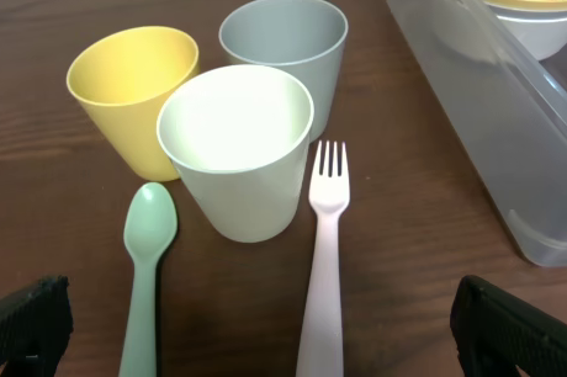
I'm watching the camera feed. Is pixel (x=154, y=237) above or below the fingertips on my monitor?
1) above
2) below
1
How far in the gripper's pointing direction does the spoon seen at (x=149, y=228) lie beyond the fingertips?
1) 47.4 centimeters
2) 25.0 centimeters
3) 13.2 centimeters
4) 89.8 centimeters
3
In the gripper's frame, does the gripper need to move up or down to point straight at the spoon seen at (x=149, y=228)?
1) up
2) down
2
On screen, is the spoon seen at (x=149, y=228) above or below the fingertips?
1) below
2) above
2
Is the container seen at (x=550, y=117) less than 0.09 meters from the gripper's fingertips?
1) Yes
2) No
2
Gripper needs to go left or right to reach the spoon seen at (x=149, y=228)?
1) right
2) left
2
